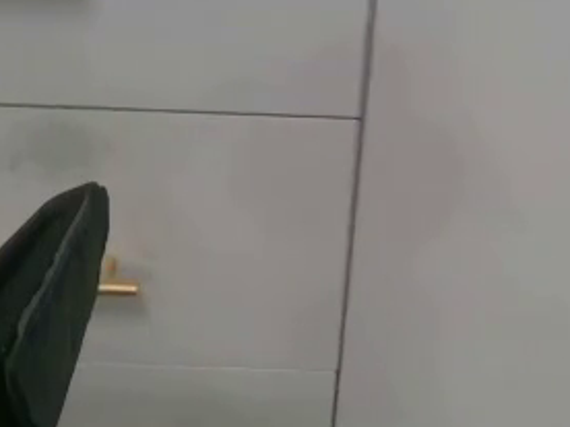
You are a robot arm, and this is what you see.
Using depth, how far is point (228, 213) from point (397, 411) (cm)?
26.2 centimetres
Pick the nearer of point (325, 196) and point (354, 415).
Point (325, 196)
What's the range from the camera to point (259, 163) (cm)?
40.1 centimetres
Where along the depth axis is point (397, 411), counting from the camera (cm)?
57.5 centimetres
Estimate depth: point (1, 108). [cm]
38.0 centimetres
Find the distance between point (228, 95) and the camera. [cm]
37.0 centimetres
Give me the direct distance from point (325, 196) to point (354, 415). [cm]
25.2 centimetres
